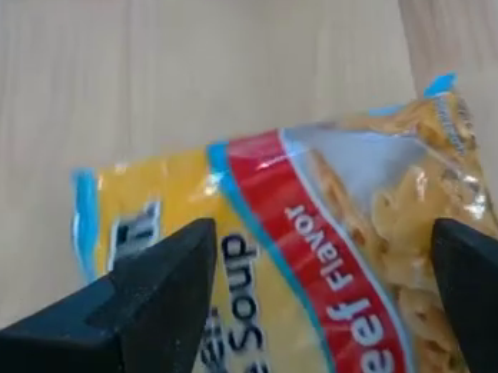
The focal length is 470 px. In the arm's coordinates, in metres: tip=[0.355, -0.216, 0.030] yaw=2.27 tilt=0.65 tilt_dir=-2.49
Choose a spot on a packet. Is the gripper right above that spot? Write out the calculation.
Packet: pixel (324, 195)
Going straight down, the gripper lands at: (319, 238)
Error right in the image ≈ 0.001 m
Error up in the image ≈ 0.011 m
Image right, in the arm's axes = (cos(yaw), sin(yaw)) = (cos(2.27), sin(2.27)) = (-0.644, 0.765)
Image up, in the arm's axes = (-sin(yaw), cos(yaw)) = (-0.765, -0.644)
Move = error right × image right + error up × image up = 0.001 × (-0.644, 0.765) + 0.011 × (-0.765, -0.644) = (-0.009, -0.006) m
Target = tip + move = (0.355, -0.216) + (-0.009, -0.006) = (0.346, -0.222) m
Length of the move = √((-0.009)² + (-0.006)²) = 0.011 m
Lined up (within 0.02 m)? 0.011 < 0.02, so yes
